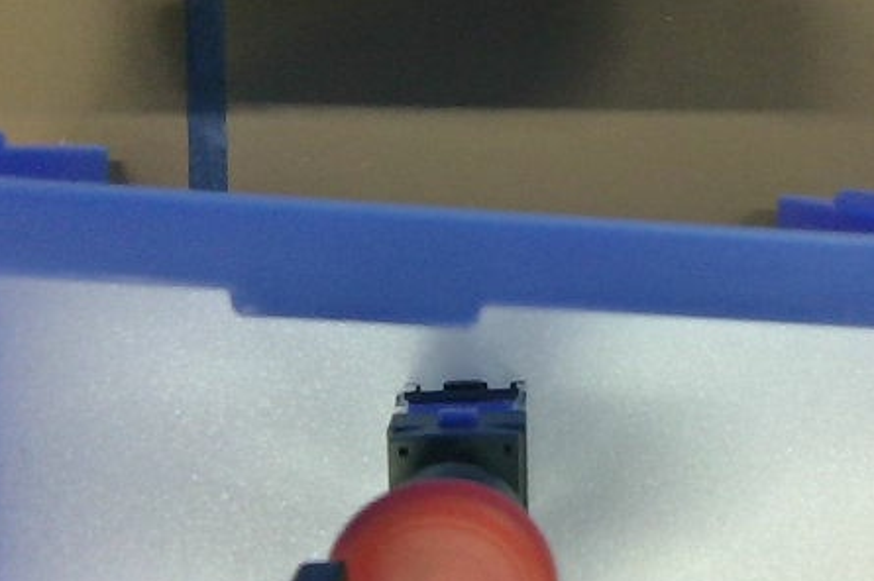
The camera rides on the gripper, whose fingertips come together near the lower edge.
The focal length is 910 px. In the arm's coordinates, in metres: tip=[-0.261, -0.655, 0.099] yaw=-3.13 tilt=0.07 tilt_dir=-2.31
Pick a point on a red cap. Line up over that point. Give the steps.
Red cap: pixel (452, 566)
Spot straight below the gripper: (583, 442)
Offset right in the image ≈ -0.030 m
Offset up in the image ≈ 0.001 m
Image right, in the arm's axes = (cos(yaw), sin(yaw)) = (cos(-3.13), sin(-3.13)) = (-1.000, -0.012)
Image up, in the arm's axes = (-sin(yaw), cos(yaw)) = (0.012, -1.000)
Move = offset right × image right + offset up × image up = -0.030 × (-1.000, -0.012) + 0.001 × (0.012, -1.000) = (0.030, -0.001) m
Target = tip + move = (-0.261, -0.655) + (0.030, -0.001) = (-0.231, -0.656) m
Distance to move = √(0.030² + (-0.001)²) = 0.030 m
Lined up to begin with (within 0.02 m)? 0.030 ≥ 0.02, so no
